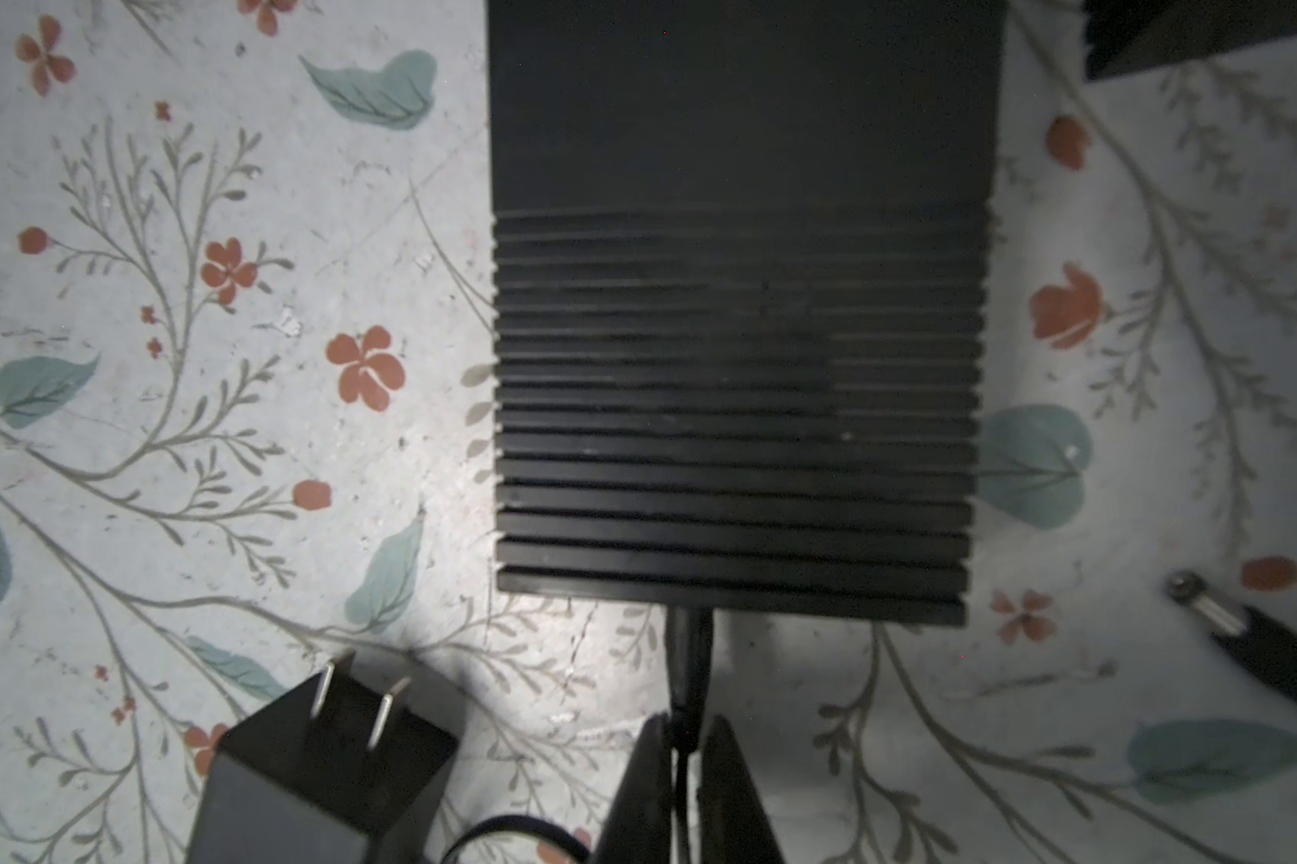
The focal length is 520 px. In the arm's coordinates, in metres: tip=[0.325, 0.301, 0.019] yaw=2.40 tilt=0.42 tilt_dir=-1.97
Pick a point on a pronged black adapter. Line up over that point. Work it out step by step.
Pronged black adapter: pixel (311, 797)
Spot straight below the gripper: (682, 740)
Offset right in the picture ≈ -0.062 m
Offset up in the picture ≈ -0.005 m
Picture right, in the arm's axes = (cos(yaw), sin(yaw)) = (cos(2.40), sin(2.40)) = (-0.737, 0.675)
Picture up, in the arm's axes = (-sin(yaw), cos(yaw)) = (-0.675, -0.737)
Move = offset right * picture right + offset up * picture up = -0.062 * (-0.737, 0.675) + (-0.005) * (-0.675, -0.737) = (0.049, -0.038) m
Target = tip + move = (0.325, 0.301) + (0.049, -0.038) = (0.374, 0.263) m
Distance to move = sqrt(0.049^2 + (-0.038)^2) = 0.062 m
Lined up before moving (within 0.02 m)? 0.062 >= 0.02, so no
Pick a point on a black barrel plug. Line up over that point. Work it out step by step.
Black barrel plug: pixel (688, 647)
Spot straight below the gripper: (682, 740)
Offset right in the picture ≈ 0.001 m
Offset up in the picture ≈ 0.018 m
Picture right, in the arm's axes = (cos(yaw), sin(yaw)) = (cos(2.40), sin(2.40)) = (-0.737, 0.675)
Picture up, in the arm's axes = (-sin(yaw), cos(yaw)) = (-0.675, -0.737)
Move = offset right * picture right + offset up * picture up = 0.001 * (-0.737, 0.675) + 0.018 * (-0.675, -0.737) = (-0.013, -0.013) m
Target = tip + move = (0.325, 0.301) + (-0.013, -0.013) = (0.312, 0.288) m
Distance to move = sqrt((-0.013)^2 + (-0.013)^2) = 0.018 m
Lined up before moving (within 0.02 m)? 0.018 < 0.02, so yes
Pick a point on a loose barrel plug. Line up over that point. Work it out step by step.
Loose barrel plug: pixel (1253, 632)
Spot straight below the gripper: (682, 740)
Offset right in the picture ≈ 0.091 m
Offset up in the picture ≈ 0.024 m
Picture right, in the arm's axes = (cos(yaw), sin(yaw)) = (cos(2.40), sin(2.40)) = (-0.737, 0.675)
Picture up, in the arm's axes = (-sin(yaw), cos(yaw)) = (-0.675, -0.737)
Move = offset right * picture right + offset up * picture up = 0.091 * (-0.737, 0.675) + 0.024 * (-0.675, -0.737) = (-0.083, 0.044) m
Target = tip + move = (0.325, 0.301) + (-0.083, 0.044) = (0.242, 0.345) m
Distance to move = sqrt((-0.083)^2 + 0.044^2) = 0.094 m
Lined up before moving (within 0.02 m)? 0.094 >= 0.02, so no
